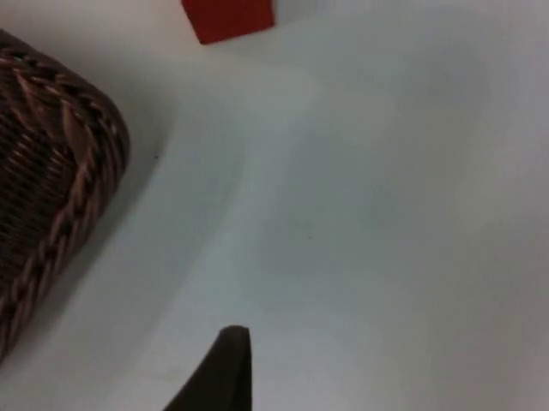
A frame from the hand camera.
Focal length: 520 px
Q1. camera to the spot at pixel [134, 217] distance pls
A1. 314 millimeters.

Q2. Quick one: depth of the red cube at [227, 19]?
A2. 301 millimeters.

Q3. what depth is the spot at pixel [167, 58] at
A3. 330 millimeters.

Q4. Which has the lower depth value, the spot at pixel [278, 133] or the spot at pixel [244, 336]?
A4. The spot at pixel [244, 336].

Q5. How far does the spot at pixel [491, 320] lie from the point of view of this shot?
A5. 288 millimeters.

